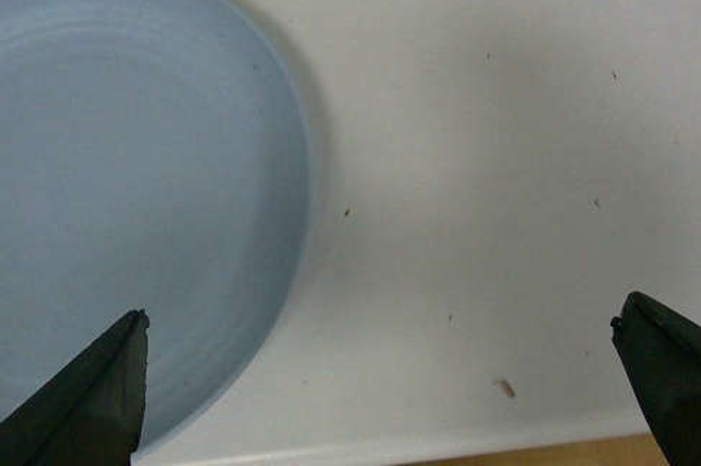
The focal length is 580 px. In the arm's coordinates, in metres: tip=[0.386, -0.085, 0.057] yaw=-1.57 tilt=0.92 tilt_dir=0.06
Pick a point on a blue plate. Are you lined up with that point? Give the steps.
Blue plate: at (78, 138)
Spot straight below the gripper: (352, 375)
Error right in the picture: about -0.123 m
Error up in the picture: about 0.099 m
Picture right, in the arm's axes = (cos(yaw), sin(yaw)) = (cos(-1.57), sin(-1.57)) = (0.001, -1.000)
Picture up, in the arm's axes = (-sin(yaw), cos(yaw)) = (1.000, 0.001)
Move = error right * picture right + error up * picture up = -0.123 * (0.001, -1.000) + 0.099 * (1.000, 0.001) = (0.099, 0.123) m
Target = tip + move = (0.386, -0.085) + (0.099, 0.123) = (0.485, 0.038) m
Distance to move = sqrt(0.099^2 + 0.123^2) = 0.158 m
Lined up (within 0.02 m)? 0.158 >= 0.02, so no
